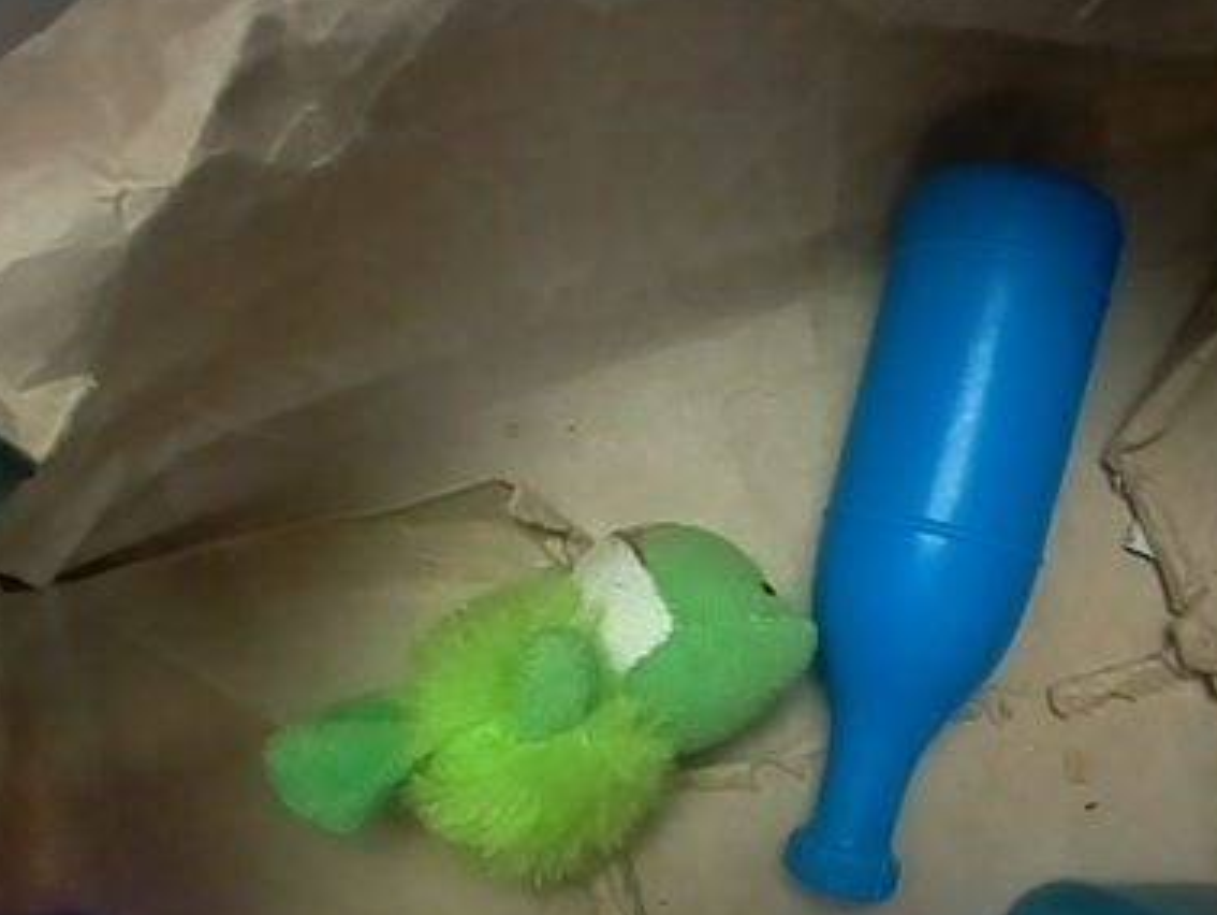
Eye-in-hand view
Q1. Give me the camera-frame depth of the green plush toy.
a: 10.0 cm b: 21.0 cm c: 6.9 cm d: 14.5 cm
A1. d

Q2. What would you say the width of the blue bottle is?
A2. 3.2 cm

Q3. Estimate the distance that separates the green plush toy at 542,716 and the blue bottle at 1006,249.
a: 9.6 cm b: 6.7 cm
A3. a

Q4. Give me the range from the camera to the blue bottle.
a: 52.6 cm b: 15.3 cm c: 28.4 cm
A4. b

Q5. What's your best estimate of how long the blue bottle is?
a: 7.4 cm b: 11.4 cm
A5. b

